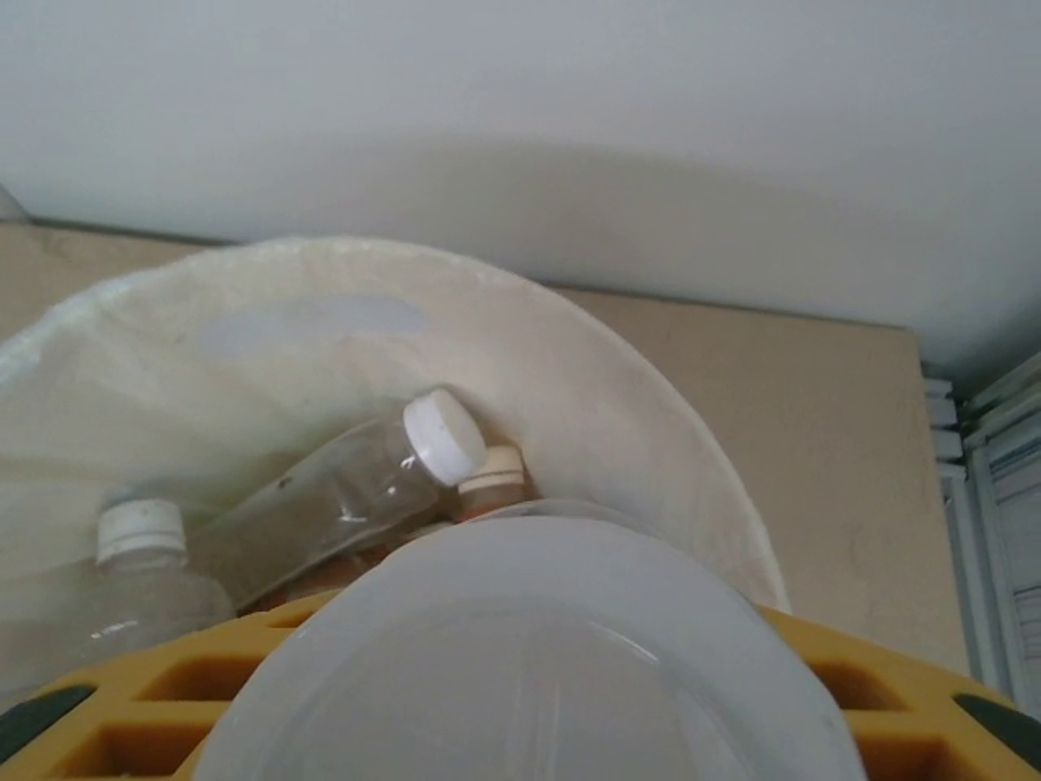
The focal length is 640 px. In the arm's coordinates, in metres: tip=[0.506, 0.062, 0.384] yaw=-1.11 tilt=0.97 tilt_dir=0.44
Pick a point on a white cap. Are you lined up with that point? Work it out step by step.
White cap: at (443, 436)
Where the gripper would land if lowered vertically: (521, 617)
Gap right in the image ~ -0.029 m
Gap up in the image ~ 0.094 m
Image right, in the arm's axes = (cos(yaw), sin(yaw)) = (cos(-1.11), sin(-1.11)) = (0.445, -0.896)
Image up, in the arm's axes = (-sin(yaw), cos(yaw)) = (0.896, 0.445)
Move = gap right * image right + gap up * image up = -0.029 * (0.445, -0.896) + 0.094 * (0.896, 0.445) = (0.071, 0.068) m
New position = tip + move = (0.506, 0.062) + (0.071, 0.068) = (0.577, 0.130) m
Length of the move = sqrt(0.071**2 + 0.068**2) = 0.098 m
Lined up (within 0.02 m)? 0.098 >= 0.02, so no
